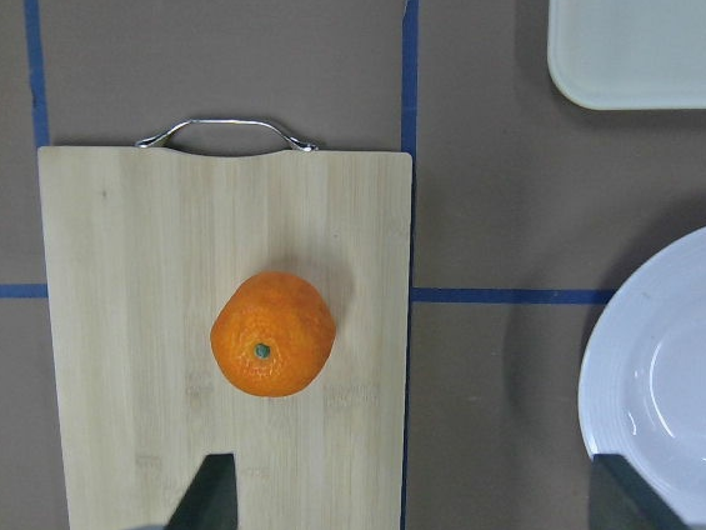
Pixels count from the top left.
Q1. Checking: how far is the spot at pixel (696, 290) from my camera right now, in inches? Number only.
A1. 14.2

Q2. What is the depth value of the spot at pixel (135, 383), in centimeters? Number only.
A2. 40.2

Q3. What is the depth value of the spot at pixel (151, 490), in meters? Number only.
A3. 0.415

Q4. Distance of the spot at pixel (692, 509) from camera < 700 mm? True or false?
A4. true

